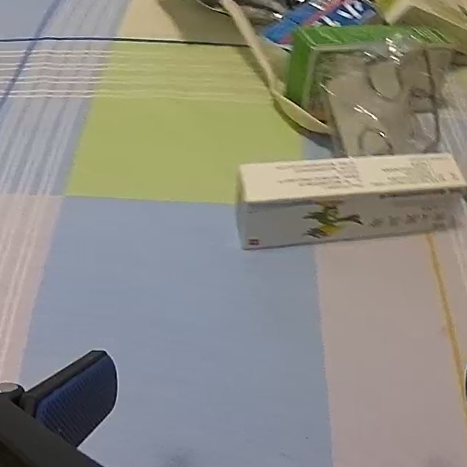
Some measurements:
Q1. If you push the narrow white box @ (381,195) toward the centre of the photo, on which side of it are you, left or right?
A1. right

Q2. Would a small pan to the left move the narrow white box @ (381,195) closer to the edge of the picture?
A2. yes

